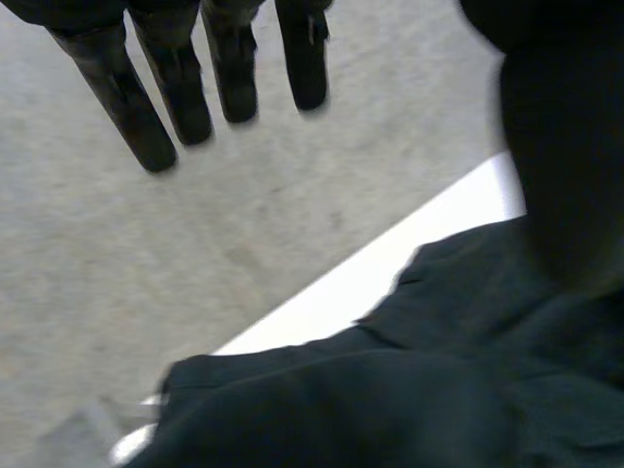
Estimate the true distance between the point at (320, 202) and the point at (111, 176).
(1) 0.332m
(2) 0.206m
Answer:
(1) 0.332m
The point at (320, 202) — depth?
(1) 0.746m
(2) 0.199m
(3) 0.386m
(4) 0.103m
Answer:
(1) 0.746m
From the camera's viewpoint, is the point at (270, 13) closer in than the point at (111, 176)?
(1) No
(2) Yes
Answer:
(1) No
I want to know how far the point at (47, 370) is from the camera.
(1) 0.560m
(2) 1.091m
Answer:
(1) 0.560m
